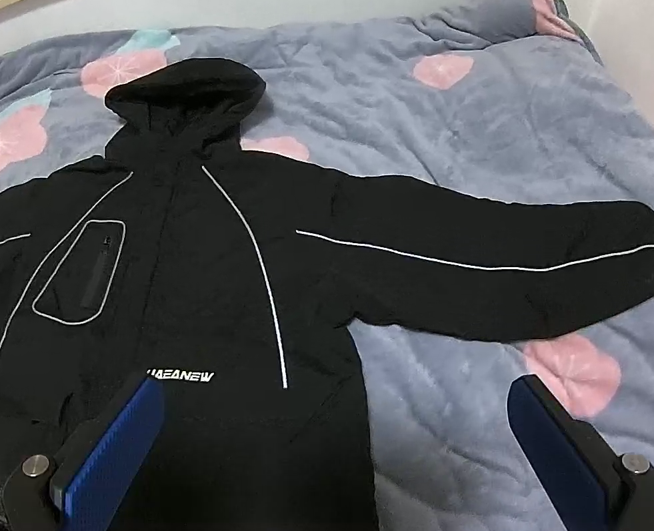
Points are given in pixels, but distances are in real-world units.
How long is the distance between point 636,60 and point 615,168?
17.11 inches

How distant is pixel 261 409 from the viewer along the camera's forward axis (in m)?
0.395

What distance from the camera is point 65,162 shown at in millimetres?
621

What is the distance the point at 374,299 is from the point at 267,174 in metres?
0.254

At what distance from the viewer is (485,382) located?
0.428 meters

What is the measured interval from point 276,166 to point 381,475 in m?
0.444

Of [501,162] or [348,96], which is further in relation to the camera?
[348,96]

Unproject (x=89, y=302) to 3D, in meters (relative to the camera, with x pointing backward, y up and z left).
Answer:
(-0.461, -0.048, 0.303)

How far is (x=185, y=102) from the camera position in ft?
2.183

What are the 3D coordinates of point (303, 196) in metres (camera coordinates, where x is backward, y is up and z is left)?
(-0.567, 0.096, 0.033)

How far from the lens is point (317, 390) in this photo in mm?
410

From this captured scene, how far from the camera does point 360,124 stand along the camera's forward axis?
67.3 centimetres

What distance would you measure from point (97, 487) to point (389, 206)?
0.520 meters

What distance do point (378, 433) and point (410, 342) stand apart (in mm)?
111

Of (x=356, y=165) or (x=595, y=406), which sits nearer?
(x=595, y=406)

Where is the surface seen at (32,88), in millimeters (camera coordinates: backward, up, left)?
(-746, 427, 726)

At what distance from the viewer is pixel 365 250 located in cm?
51.5

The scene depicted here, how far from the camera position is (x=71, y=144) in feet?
2.127

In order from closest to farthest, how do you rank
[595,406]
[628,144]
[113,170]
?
1. [595,406]
2. [628,144]
3. [113,170]

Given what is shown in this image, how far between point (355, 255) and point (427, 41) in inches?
22.37

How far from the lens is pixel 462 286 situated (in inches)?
19.12

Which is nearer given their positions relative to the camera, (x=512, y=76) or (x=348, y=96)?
(x=512, y=76)

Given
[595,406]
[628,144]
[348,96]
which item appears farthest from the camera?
[348,96]
